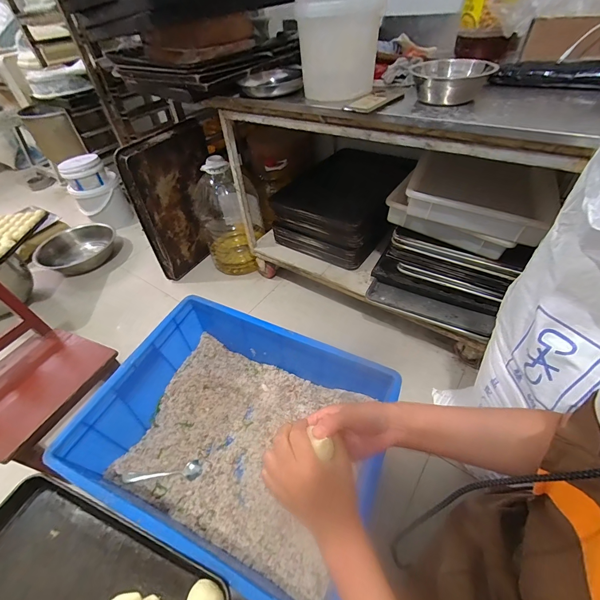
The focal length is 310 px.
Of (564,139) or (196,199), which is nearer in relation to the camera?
(564,139)

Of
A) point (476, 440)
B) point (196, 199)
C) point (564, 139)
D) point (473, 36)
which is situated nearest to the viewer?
point (476, 440)

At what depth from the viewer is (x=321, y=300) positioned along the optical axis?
1307 mm

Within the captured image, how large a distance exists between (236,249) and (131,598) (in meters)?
1.186

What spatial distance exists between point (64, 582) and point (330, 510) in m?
0.412

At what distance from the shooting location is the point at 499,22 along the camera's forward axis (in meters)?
0.808

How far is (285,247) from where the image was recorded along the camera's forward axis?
1.293 m

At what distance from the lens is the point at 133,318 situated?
4.405ft

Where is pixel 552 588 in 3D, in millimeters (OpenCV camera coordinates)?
(225, 257, 278)

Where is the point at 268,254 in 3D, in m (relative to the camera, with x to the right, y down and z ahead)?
(-0.131, -0.188, 1.293)

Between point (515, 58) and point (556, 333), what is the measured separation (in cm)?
74.7

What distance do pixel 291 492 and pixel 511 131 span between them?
0.694 m

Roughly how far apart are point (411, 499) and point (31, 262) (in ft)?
5.860

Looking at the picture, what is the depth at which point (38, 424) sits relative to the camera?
0.826 metres

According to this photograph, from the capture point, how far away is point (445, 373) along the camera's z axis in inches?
40.19

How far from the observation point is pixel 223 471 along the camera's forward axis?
26.26 inches

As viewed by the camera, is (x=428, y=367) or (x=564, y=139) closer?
(x=564, y=139)

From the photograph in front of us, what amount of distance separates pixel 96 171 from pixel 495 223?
1687 mm

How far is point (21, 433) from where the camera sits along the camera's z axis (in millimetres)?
797

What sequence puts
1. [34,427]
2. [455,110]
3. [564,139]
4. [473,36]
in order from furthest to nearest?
1. [473,36]
2. [34,427]
3. [455,110]
4. [564,139]

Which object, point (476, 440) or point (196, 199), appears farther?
point (196, 199)

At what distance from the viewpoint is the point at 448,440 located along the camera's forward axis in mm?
377

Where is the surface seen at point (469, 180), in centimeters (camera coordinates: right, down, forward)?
(38.5, -27.0, 70.8)
